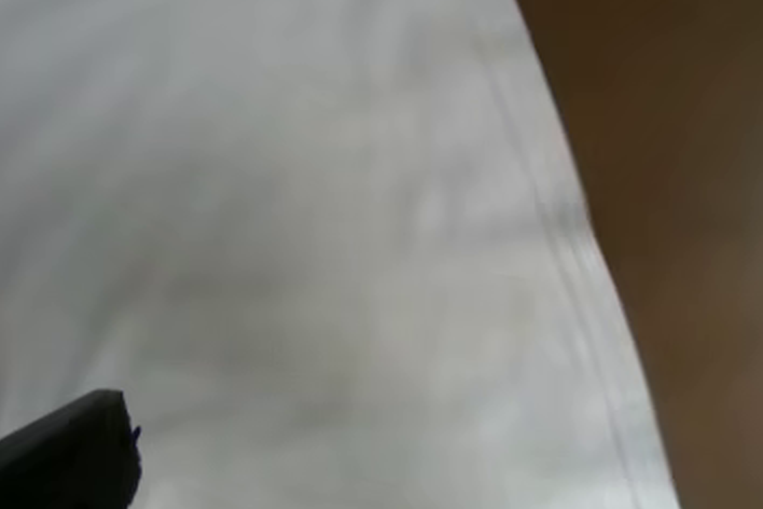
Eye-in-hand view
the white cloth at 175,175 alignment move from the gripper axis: Left 13.8 cm, down 6.9 cm.
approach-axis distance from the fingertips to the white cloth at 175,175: 23.2 cm.
